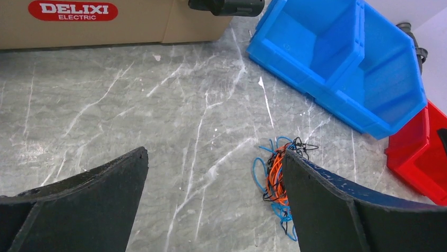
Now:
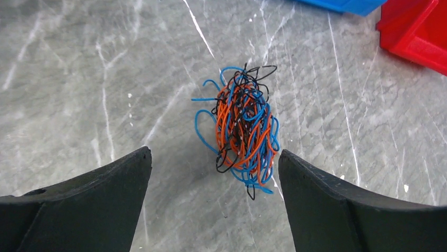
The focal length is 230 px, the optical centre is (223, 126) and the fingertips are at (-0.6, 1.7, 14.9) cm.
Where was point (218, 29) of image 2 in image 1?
[279, 112]
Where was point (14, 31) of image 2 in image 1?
[165, 68]
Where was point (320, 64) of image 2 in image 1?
[342, 160]
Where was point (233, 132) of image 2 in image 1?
[280, 181]
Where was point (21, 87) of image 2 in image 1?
[156, 98]
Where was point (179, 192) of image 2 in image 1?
[229, 210]
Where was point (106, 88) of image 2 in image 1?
[203, 119]
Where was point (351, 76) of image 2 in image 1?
[364, 178]
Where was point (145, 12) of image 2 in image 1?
[239, 85]
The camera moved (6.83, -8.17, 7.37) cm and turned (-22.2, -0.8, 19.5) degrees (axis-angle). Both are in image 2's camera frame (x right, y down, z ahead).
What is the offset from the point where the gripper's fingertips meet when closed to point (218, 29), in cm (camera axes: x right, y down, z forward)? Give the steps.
Match in image 1: (279, 112)
Lens distortion: small
With the camera's turn undone = (279, 112) rotated by (22.2, 0.8, -19.5) degrees = (264, -5)
Parallax in x = 264 − 218 = 46 px
Pixels from centre = 264 − 223 = 41 px
Depth = (focal length × move right − pixels from centre × move ahead) / parallax = (230 × 6.83 − 41 × 7.37) / 46 = (1570.9 − 302.17) / 46 = 1268.73 / 46 = 27.6 cm
Right of the camera = (x − centre x) × depth / focal length = (218 − 223) × 27.6 / 230 = -0.6 cm
Down from the camera = (y − centre y) × depth / focal length = (29 − 126) × 27.6 / 230 = -11.6 cm
From the fingertips = (right, down, depth) − fingertips = (-0.6, -11.6, 27.6) − (-0.6, 1.7, 14.9) = (0.0, -13.3, 12.7) cm
Would the fingertips close on that exact spot? no
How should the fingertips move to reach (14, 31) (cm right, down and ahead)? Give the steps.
Match in image 1: (165, 68)
Lens distortion: small
With the camera's turn undone = (165, 68) rotated by (22.2, 0.8, -19.5) degrees = (123, -12)
Parallax in x = 123 − 14 = 109 px
Pixels from centre = 123 − 223 = -100 px
Depth = (focal length × move right − pixels from centre × move ahead) / parallax = (230 × 6.83 − (-100) × 7.37) / 109 = (1570.9 − (-737)) / 109 = 2307.9 / 109 = 21.2 cm
Right of the camera ≈ -19.6 cm
Down from the camera ≈ -8.9 cm
From the fingertips = (right, down, depth) − fingertips = (-19.6, -8.9, 21.2) − (-0.6, 1.7, 14.9) = (-19.0, -10.6, 6.3) cm
Would the fingertips close on that exact spot? no
